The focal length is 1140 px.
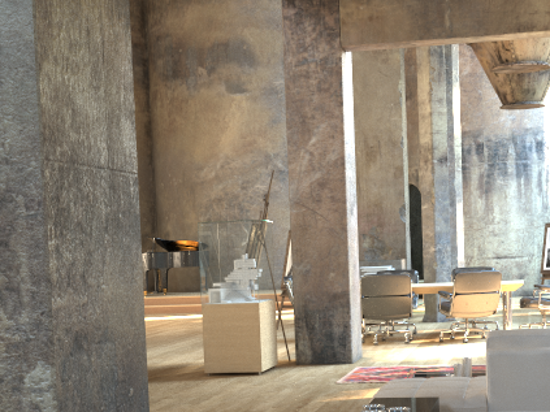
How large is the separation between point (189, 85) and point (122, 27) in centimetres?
2127

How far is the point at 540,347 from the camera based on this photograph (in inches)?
253

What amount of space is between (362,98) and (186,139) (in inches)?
331

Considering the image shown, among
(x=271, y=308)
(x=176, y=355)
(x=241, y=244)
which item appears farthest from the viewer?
(x=241, y=244)

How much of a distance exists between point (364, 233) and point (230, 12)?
29.8ft

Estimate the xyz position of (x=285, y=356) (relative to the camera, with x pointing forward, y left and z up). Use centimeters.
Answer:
(1313, -12, -175)

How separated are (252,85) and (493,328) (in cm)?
1157

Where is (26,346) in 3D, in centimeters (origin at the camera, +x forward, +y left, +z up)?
(455, 99, -56)

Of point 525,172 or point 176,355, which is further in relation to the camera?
point 525,172

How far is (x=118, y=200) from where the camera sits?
5365 mm

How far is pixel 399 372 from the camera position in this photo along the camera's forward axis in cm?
1092

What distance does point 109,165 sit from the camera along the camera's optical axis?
208 inches

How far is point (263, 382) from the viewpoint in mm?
10621

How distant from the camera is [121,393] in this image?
5237 millimetres

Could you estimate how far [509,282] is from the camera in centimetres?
1458

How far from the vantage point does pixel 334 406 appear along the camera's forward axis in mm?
8827

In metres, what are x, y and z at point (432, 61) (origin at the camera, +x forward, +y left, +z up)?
(17.98, -2.44, 2.21)

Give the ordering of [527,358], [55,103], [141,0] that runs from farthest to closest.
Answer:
[141,0] → [527,358] → [55,103]

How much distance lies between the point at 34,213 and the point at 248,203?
21.6 m

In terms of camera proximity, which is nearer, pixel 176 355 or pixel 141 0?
pixel 176 355

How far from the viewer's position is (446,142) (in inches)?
711

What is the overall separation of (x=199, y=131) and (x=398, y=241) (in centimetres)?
882

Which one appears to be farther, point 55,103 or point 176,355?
point 176,355
